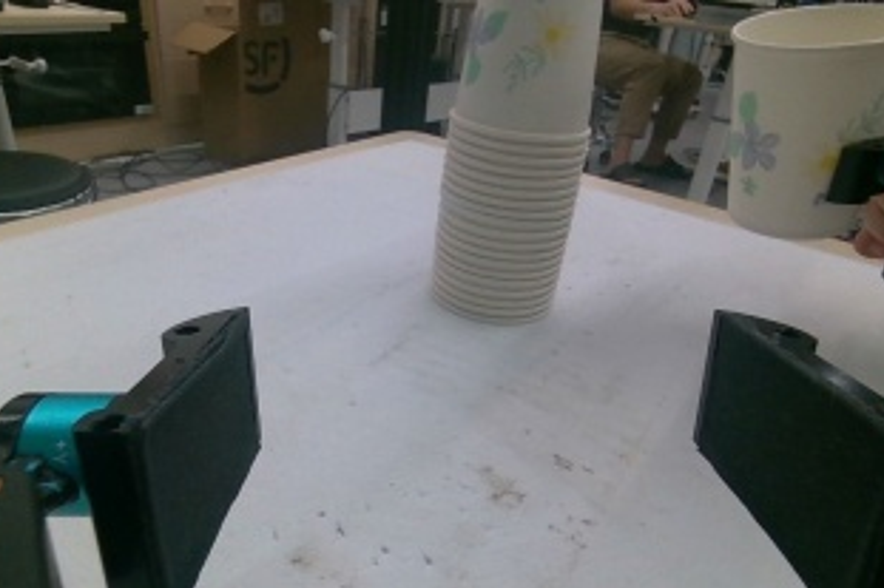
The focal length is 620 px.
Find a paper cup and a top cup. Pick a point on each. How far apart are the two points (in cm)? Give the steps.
Paper cup: at (831, 61), depth ≈ 22.1 cm
Top cup: at (527, 86), depth ≈ 27.9 cm
Offset in the image plane ≈ 10.1 cm
Depth offset = 27.9 - 22.1 = 5.8 cm
Total distance = √(offset in the image plane² + depth offset²) = √(10.1² + 5.8²) = 11.6 cm
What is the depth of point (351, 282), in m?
0.36
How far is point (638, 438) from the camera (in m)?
0.26
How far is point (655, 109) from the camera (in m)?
3.04
